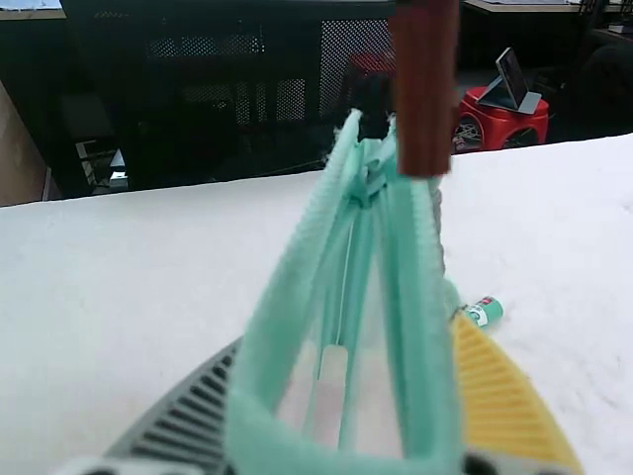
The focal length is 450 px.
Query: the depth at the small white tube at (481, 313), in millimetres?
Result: Roughly 352mm from the viewpoint.
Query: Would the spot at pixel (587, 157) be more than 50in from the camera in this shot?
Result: No
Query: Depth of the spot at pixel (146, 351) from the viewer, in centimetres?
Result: 33.1cm from the camera.
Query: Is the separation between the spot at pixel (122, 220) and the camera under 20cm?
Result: No
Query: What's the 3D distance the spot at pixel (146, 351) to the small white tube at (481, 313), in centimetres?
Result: roughly 25.7cm
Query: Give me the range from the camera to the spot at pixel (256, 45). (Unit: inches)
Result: I'd estimate 22.2in.
